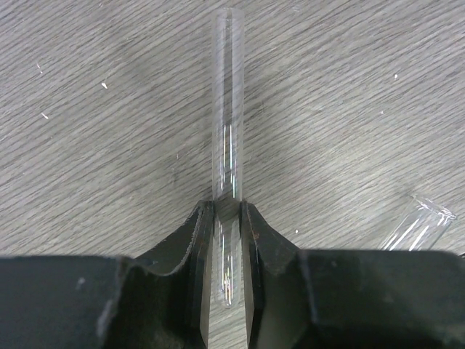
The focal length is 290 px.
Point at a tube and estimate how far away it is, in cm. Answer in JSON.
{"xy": [228, 19], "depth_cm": 13.5}
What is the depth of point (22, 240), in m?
0.16
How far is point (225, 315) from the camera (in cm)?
16.5
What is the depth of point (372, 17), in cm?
13.5
